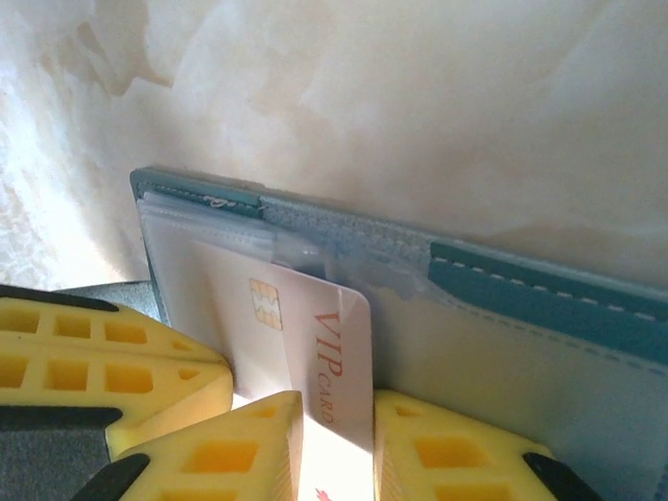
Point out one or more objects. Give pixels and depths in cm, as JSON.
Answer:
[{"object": "credit card", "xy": [313, 334], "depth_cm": 8.6}]

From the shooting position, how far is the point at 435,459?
0.072 m

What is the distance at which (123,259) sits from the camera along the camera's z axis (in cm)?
16.2

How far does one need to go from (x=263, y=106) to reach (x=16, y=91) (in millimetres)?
149

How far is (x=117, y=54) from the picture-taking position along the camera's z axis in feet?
0.363

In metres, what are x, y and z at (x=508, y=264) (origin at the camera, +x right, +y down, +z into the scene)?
(0.027, 0.001, 0.062)

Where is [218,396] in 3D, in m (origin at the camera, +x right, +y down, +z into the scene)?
(-0.030, 0.037, 0.106)

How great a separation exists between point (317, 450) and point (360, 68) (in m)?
0.085

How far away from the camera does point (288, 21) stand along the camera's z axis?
0.237 feet

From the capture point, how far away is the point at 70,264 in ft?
0.692

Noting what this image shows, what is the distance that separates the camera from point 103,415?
0.077 metres

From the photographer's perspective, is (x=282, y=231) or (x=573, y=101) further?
(x=282, y=231)

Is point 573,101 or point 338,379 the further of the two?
point 338,379

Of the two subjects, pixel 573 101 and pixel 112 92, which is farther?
pixel 112 92

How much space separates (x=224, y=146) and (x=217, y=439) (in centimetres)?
6.3

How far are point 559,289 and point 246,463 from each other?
59 millimetres

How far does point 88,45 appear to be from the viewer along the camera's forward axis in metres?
0.119

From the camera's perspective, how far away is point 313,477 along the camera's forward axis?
4.13 inches
